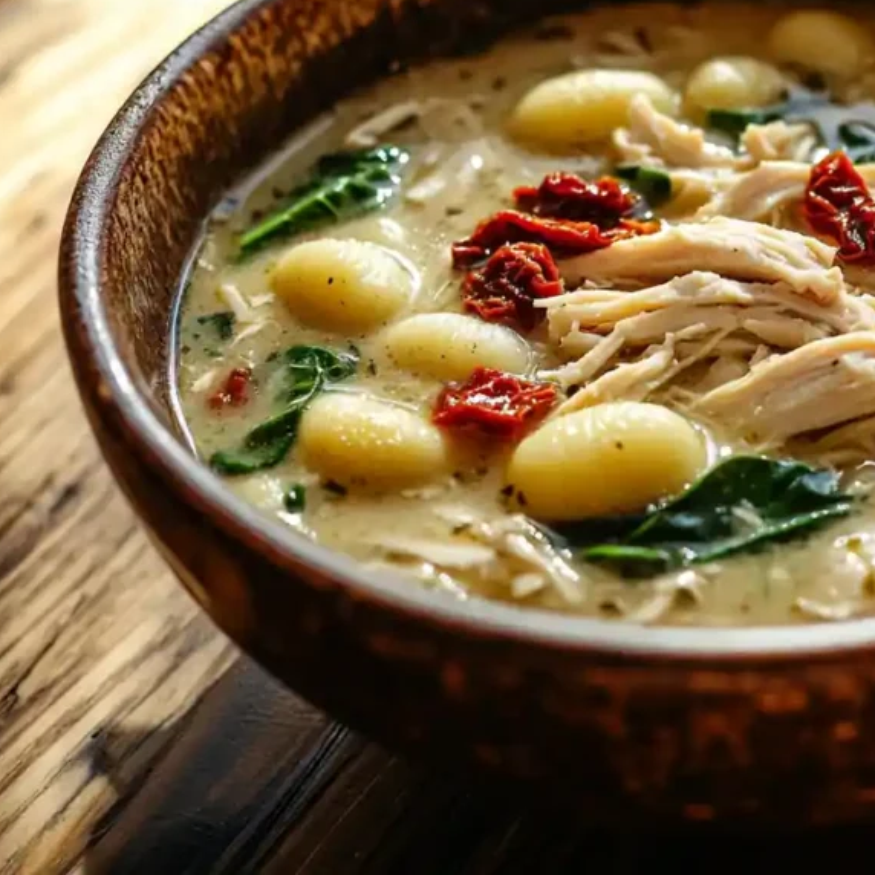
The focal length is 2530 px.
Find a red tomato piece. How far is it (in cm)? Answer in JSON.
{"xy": [493, 404], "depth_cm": 34.9}
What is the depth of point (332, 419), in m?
0.34
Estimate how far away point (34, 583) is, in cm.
37.9
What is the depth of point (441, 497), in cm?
34.1
